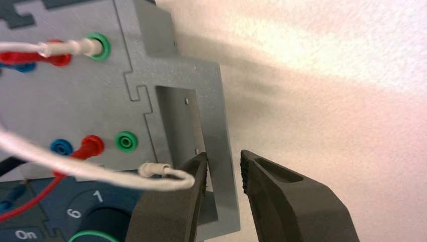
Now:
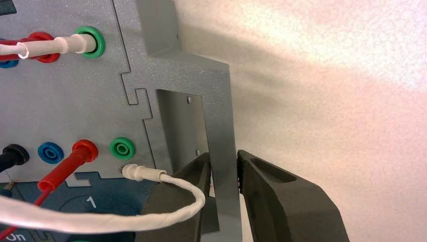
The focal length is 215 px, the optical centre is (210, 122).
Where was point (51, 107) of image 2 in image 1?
[62, 104]
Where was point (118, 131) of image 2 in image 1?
[122, 126]
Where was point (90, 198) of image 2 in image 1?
[97, 192]
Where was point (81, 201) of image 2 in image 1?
[88, 196]
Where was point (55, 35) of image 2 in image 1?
[68, 40]
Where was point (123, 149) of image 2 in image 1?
[127, 143]
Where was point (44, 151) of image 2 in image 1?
[56, 147]
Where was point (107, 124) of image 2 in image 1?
[111, 117]
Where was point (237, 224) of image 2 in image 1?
[235, 208]
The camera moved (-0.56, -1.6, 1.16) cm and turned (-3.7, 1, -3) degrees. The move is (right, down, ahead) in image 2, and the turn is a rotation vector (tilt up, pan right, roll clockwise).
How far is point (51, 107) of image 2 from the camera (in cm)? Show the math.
Same point in image 1: (62, 104)
Lens distortion: small
With the camera's turn undone = (62, 104) rotated by (3.7, -1, 3) degrees = (57, 82)
Disparity in y = 82 - 107 = -25 px
Pixels from centre = 82 - 122 = -40 px
Depth = (focal length * move down - pixels from centre * move ahead) / disparity = (215 * (-1.6) - (-40) * 1.16) / (-25) = (-344 - (-46.4)) / (-25) = -297.6 / (-25) = 11.9 cm
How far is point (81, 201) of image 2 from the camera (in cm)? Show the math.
Same point in image 1: (88, 196)
Lens distortion: small
With the camera's turn undone = (88, 196) rotated by (3.7, -1, 3) degrees = (82, 175)
Disparity in y = 175 - 201 = -26 px
Pixels from centre = 175 - 122 = 53 px
Depth = (focal length * move down - pixels from centre * move ahead) / disparity = (215 * (-1.6) - 53 * 1.16) / (-26) = (-344 - 61.48) / (-26) = -405.48 / (-26) = 15.6 cm
